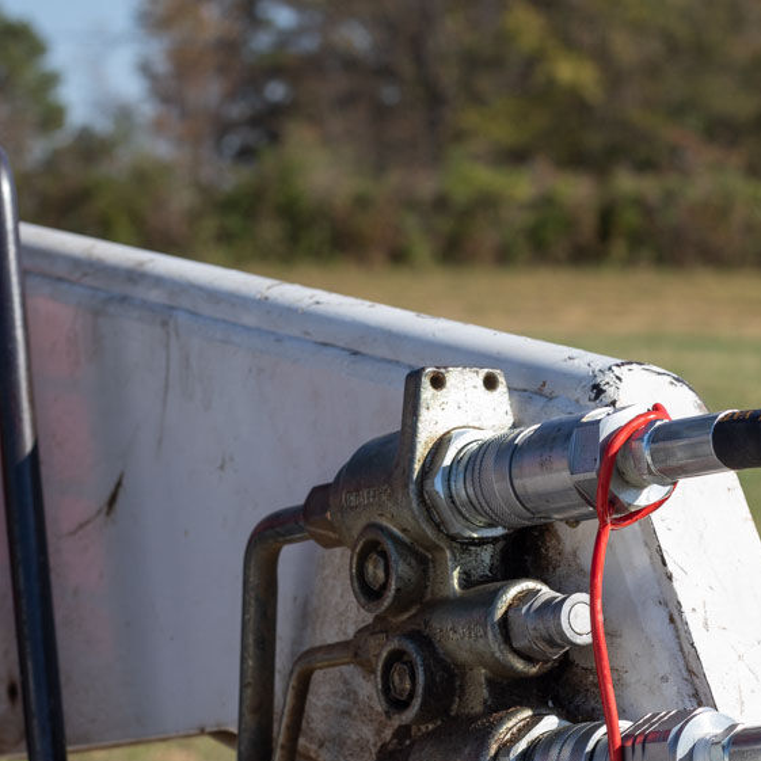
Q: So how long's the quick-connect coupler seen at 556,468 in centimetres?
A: Somewhere around 10.2 centimeters.
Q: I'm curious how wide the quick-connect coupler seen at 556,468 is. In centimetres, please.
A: 3.6 centimeters
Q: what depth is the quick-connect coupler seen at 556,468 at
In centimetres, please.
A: Somewhere near 100.0 centimeters.
